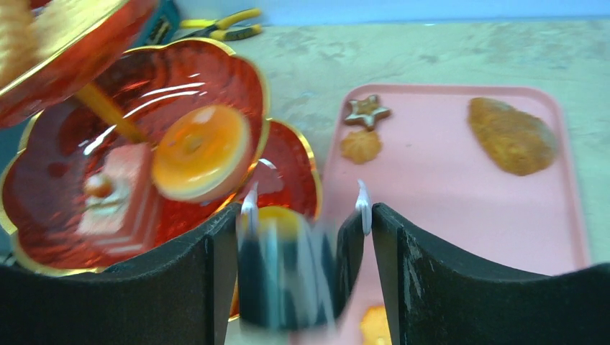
Query: Distance from the end of the fingers to the pink tray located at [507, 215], please. Use meters.
Result: 0.213 m.
Query: In the approach direction, what's the distance between the fingertips and the orange pastry located at [517, 140]? Use meters.
Result: 0.118 m.
Query: I need to line up with the orange pastry located at [517, 140]. How far sideways? Use meters.
Result: Right by 0.188 m.
